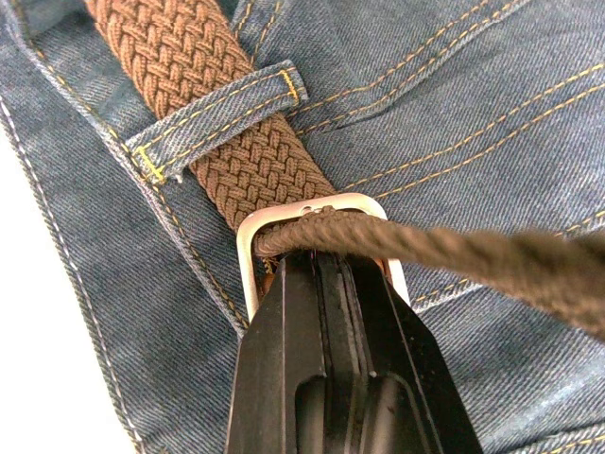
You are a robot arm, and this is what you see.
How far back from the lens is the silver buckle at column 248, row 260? 90 millimetres.
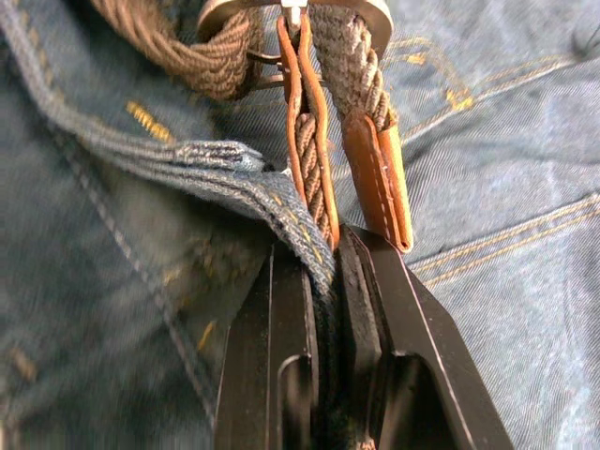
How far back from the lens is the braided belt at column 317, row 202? 83 millimetres.
